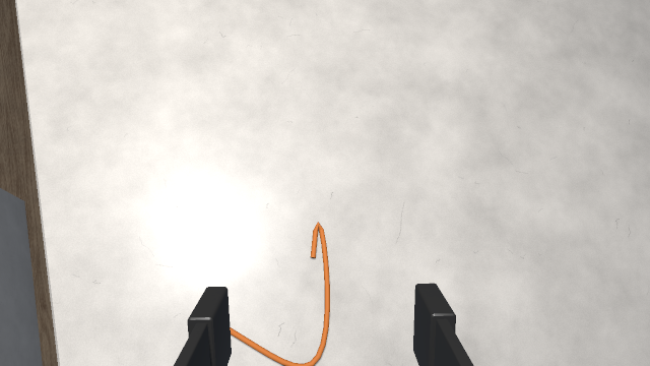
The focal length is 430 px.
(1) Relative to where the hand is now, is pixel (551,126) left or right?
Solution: right
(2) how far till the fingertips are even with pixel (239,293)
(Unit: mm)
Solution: approximately 157 mm
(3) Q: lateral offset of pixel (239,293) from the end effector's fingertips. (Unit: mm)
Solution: 61 mm left
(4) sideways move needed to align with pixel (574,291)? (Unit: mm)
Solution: 213 mm right
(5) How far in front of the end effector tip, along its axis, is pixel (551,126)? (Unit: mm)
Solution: approximately 269 mm
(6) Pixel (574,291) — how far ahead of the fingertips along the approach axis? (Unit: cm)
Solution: approximately 19.3 cm
